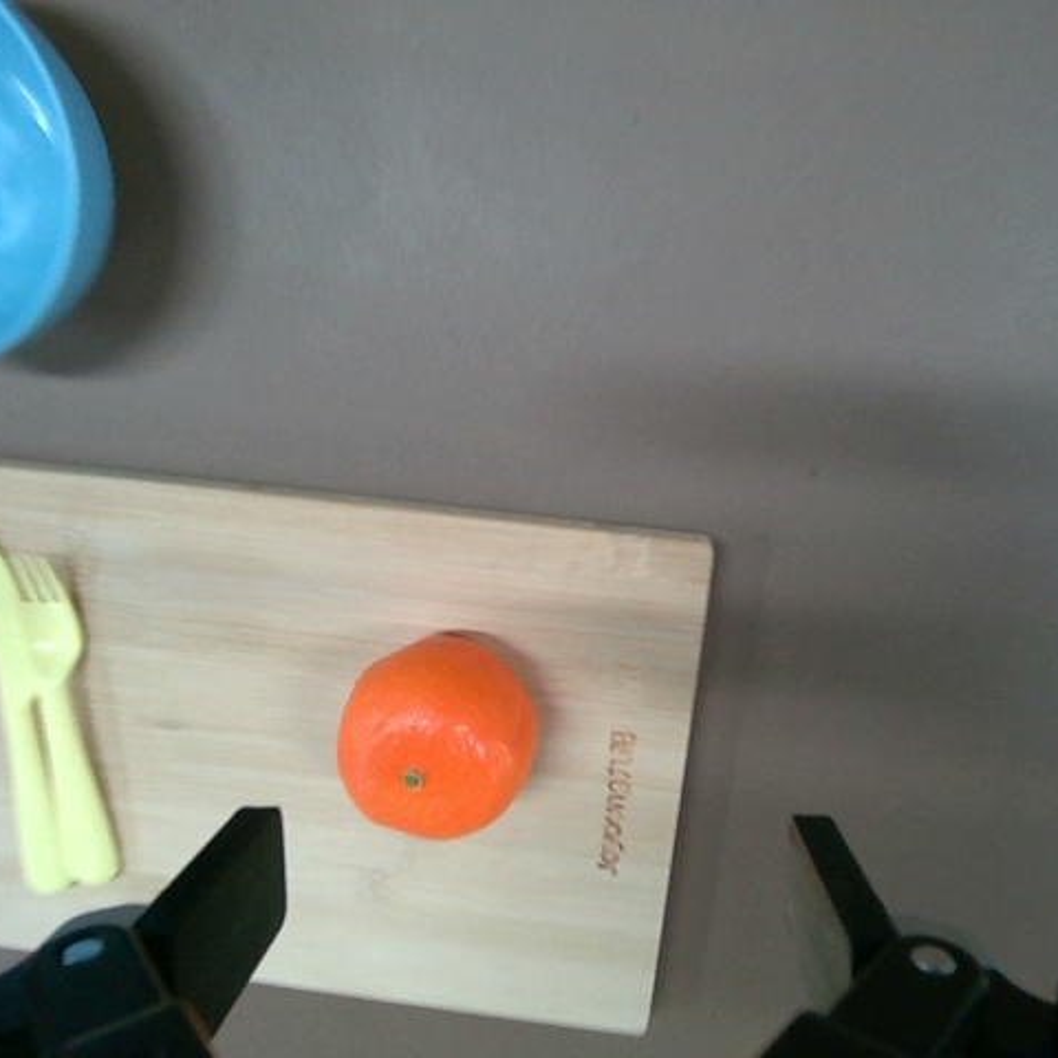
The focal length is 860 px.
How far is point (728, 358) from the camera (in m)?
0.327
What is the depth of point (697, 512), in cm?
34.3
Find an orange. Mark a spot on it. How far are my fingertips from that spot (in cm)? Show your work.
Where the fingertips would meet: pixel (537, 861), depth: about 16.4 cm
Orange: pixel (435, 739), depth: about 30.4 cm
Ahead = object depth - fingertip depth = 30.4 - 16.4 = 14.0 cm
Right of the fingertips: about -4.5 cm
Down from the fingertips: about 0.9 cm
Distance = sqrt(ahead^2 + right^2 + down^2) = sqrt(14.0^2 + (-4.5)^2 + 0.9^2) = 14.7 cm
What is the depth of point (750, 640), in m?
0.355
